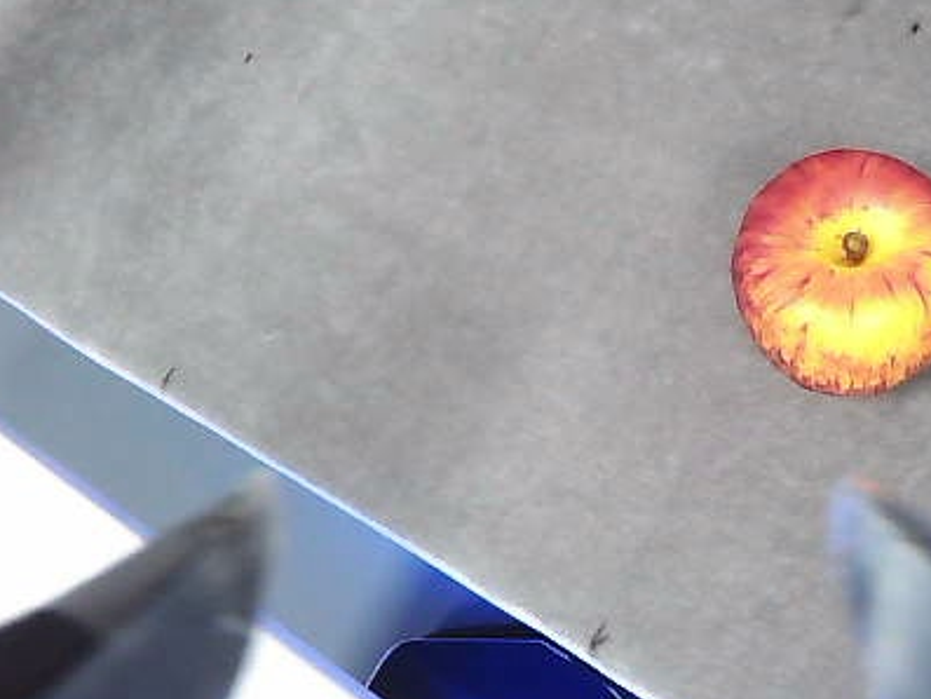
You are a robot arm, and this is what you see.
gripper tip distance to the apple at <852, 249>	0.199m
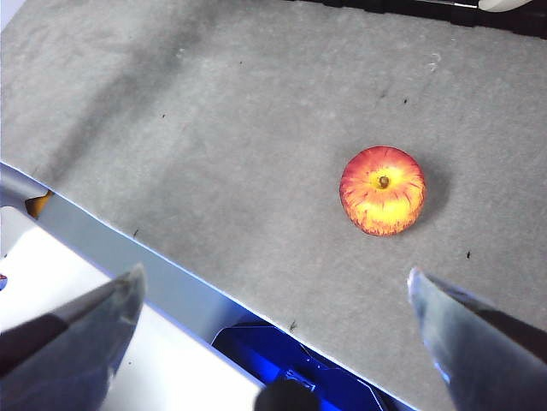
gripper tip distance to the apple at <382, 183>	0.197m
